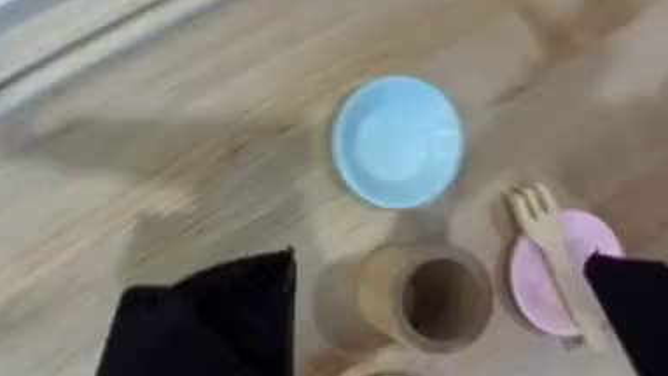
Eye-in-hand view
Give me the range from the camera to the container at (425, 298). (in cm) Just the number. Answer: 37.1
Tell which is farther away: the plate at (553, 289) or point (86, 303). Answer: plate at (553, 289)
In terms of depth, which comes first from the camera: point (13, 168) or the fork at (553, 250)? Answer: point (13, 168)
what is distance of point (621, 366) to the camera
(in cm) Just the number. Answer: 42.1
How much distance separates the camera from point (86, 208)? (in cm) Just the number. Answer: 34.4
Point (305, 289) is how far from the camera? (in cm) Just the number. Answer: 37.1
